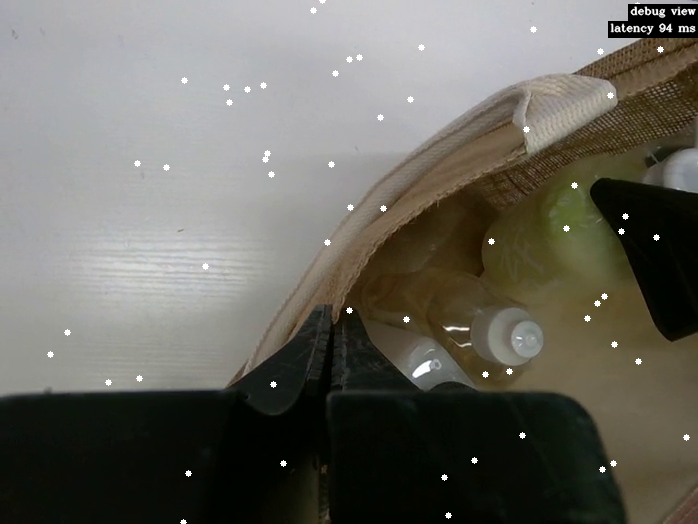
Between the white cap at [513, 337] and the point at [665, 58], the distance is 130 mm.
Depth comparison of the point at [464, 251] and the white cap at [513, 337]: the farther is the point at [464, 251].
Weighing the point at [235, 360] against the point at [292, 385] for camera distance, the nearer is the point at [292, 385].
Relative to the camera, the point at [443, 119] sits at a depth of 401 mm.
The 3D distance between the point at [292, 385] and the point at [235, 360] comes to 291 mm.
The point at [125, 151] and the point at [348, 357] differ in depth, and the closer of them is the point at [348, 357].
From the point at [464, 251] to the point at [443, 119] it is 153 mm.
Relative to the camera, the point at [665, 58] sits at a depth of 165 mm.
